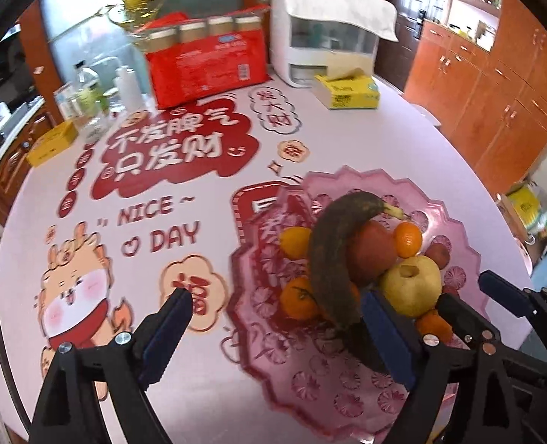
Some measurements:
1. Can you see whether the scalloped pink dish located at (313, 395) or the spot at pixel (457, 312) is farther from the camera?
The scalloped pink dish located at (313, 395)
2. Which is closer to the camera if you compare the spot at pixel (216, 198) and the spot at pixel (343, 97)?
The spot at pixel (216, 198)
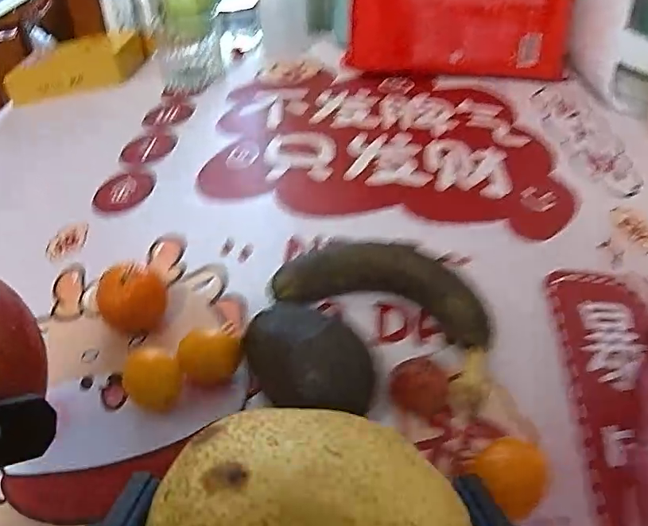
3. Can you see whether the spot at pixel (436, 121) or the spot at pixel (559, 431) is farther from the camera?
The spot at pixel (436, 121)
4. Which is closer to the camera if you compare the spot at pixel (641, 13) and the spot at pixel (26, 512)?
The spot at pixel (26, 512)
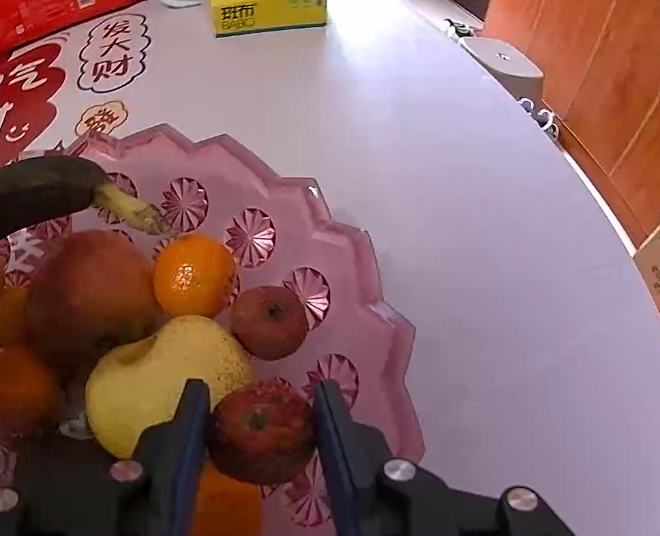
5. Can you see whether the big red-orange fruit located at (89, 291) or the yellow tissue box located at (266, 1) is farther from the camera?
The yellow tissue box
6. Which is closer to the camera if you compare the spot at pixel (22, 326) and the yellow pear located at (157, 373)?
The yellow pear located at (157, 373)
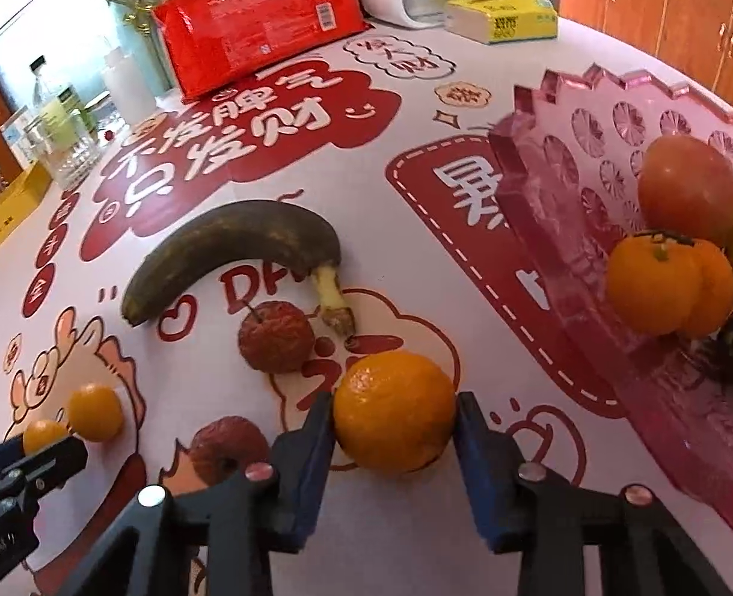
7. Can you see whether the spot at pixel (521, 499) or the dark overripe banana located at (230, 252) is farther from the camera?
The dark overripe banana located at (230, 252)
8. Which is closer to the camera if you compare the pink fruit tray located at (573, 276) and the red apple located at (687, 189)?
The pink fruit tray
